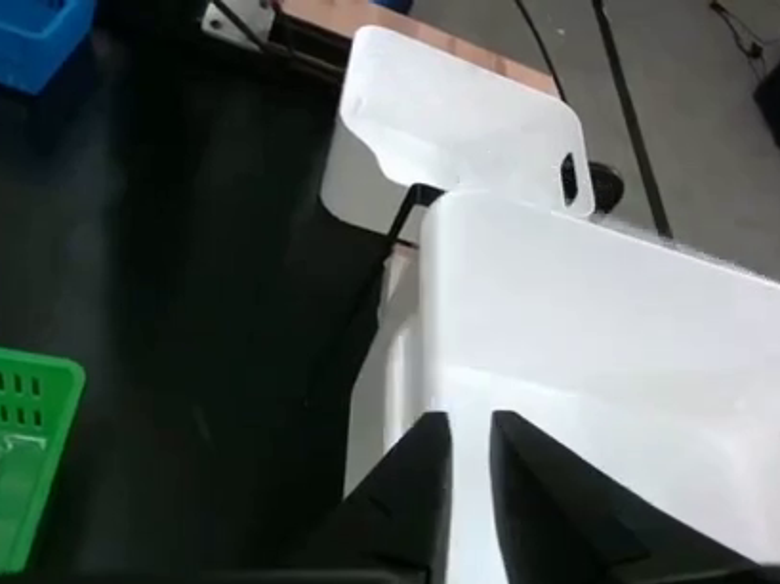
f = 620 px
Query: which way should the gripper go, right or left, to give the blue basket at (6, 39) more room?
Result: right
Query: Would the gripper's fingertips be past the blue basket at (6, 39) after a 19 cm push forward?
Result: Nope.
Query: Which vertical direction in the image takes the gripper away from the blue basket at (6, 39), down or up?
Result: down
